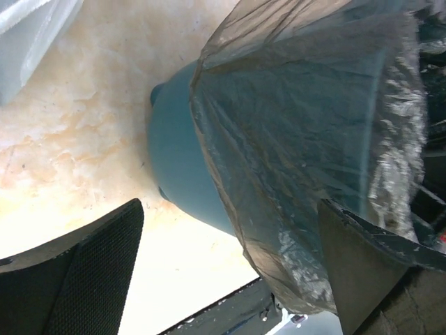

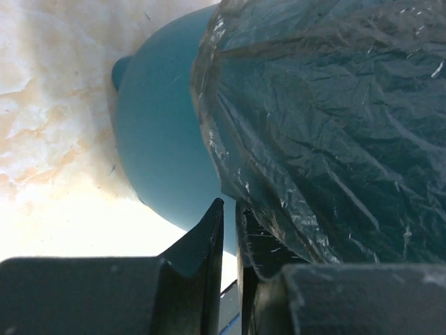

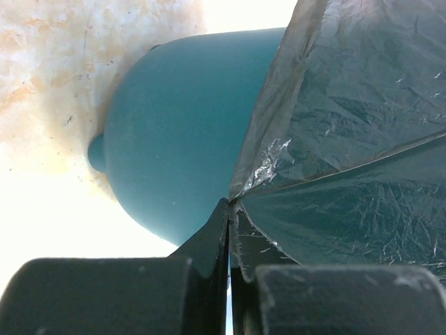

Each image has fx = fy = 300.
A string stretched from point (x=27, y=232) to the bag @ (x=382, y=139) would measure 25.5 centimetres.
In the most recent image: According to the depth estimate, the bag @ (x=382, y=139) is 13.2 centimetres from the camera.
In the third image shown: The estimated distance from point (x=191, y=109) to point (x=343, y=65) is 9.6 centimetres.
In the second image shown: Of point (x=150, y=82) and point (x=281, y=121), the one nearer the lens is point (x=281, y=121).
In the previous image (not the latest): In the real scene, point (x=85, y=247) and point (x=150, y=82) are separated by 16.1 centimetres, point to point.
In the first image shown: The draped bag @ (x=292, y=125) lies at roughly 16.4 centimetres from the camera.
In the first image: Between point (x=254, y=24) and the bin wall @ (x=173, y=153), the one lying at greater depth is the bin wall @ (x=173, y=153).
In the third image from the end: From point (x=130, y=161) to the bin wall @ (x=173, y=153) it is 8.8 centimetres.
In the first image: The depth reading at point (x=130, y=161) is 35.4 centimetres.
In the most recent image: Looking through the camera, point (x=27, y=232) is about 23.7 centimetres away.
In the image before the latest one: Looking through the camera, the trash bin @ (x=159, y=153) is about 20.3 centimetres away.
